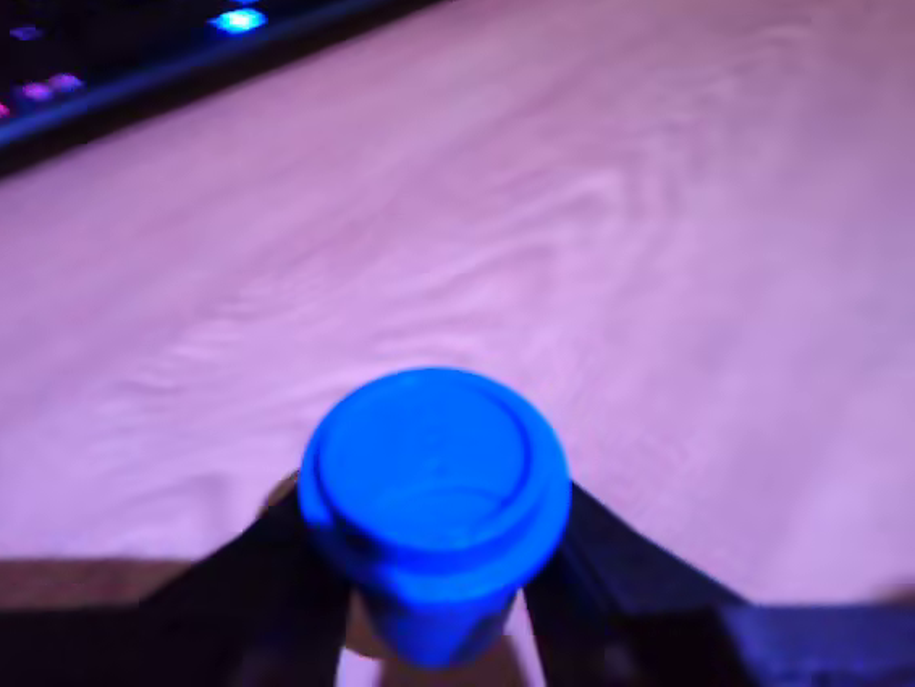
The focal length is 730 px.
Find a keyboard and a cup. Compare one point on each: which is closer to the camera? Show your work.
Keyboard: pixel (29, 20), depth ≈ 22.4 cm
Cup: pixel (435, 477), depth ≈ 8.2 cm
Compare the depths: 8.2 < 22.4
Closer to the camera: cup
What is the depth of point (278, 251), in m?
0.227
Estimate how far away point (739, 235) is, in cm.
25.8
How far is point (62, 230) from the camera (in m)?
0.222
